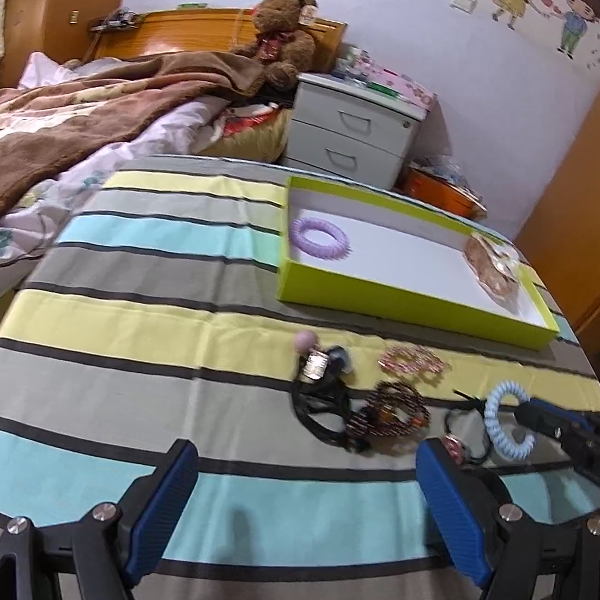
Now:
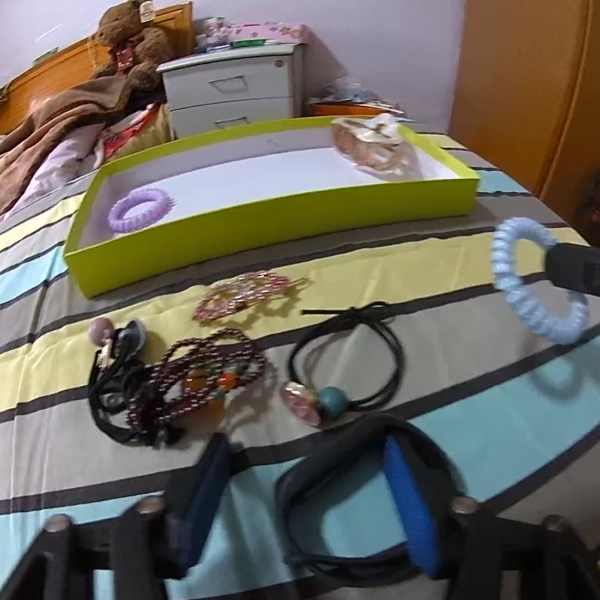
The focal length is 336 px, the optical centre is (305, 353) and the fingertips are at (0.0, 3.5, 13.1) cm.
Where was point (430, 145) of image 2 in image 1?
[530, 283]
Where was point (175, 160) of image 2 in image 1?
[347, 204]
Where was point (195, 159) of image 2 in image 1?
[362, 211]
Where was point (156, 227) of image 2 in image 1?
[362, 279]
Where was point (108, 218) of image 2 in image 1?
[294, 231]
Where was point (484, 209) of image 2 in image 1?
[549, 349]
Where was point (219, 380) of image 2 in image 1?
[414, 420]
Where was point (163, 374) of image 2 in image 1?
[379, 402]
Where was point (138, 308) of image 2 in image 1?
[332, 334]
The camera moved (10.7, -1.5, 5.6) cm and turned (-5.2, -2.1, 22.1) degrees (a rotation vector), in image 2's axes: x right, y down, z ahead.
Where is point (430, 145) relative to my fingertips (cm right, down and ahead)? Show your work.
Match in image 1: (530, 283)
Lens distortion: too large to triangulate
Estimated depth ≈ 22.8 cm
Right of the camera ≈ 10.5 cm
Down from the camera ≈ -17.5 cm
Offset = (right, down, depth) - fingertips = (10.5, -17.5, 22.8) - (0.0, 3.5, 13.1) = (10.5, -21.0, 9.7) cm
If I closed now, would that point be between the fingertips? no
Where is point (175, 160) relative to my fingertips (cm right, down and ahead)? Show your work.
Match in image 1: (347, 204)
Lens distortion: too large to triangulate
Estimated depth ≈ 24.9 cm
Right of the camera ≈ -11.7 cm
Down from the camera ≈ -17.3 cm
Offset = (right, down, depth) - fingertips = (-11.7, -17.3, 24.9) - (0.0, 3.5, 13.1) = (-11.7, -20.8, 11.8) cm
If I closed now, would that point be between the fingertips? no
